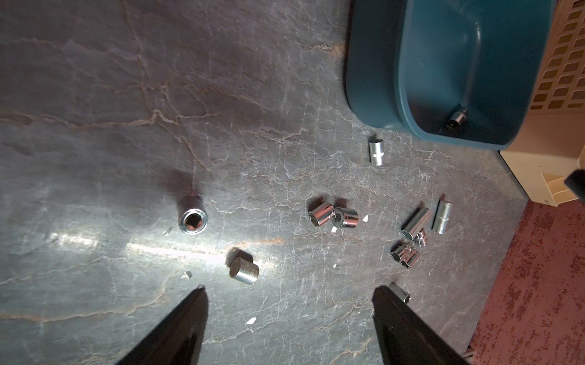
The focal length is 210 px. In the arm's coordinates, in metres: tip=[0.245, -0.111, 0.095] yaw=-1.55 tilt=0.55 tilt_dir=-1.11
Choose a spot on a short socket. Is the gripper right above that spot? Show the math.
Short socket: pixel (243, 270)
Where the gripper would land: (238, 223)
Offset right in the picture ~ -0.002 m
Offset up in the picture ~ -0.032 m
Picture right, in the arm's axes = (cos(yaw), sin(yaw)) = (cos(-1.55), sin(-1.55)) = (0.021, -1.000)
Picture up, in the arm's axes = (-sin(yaw), cos(yaw)) = (1.000, 0.021)
Move = offset right * picture right + offset up * picture up = -0.002 * (0.021, -1.000) + (-0.032) * (1.000, 0.021) = (-0.032, 0.001) m
Goal = tip + move = (0.245, -0.111) + (-0.032, 0.001) = (0.213, -0.110) m
Distance to move = sqrt((-0.032)**2 + 0.001**2) = 0.032 m
Lined up (within 0.02 m)? 0.032 >= 0.02, so no
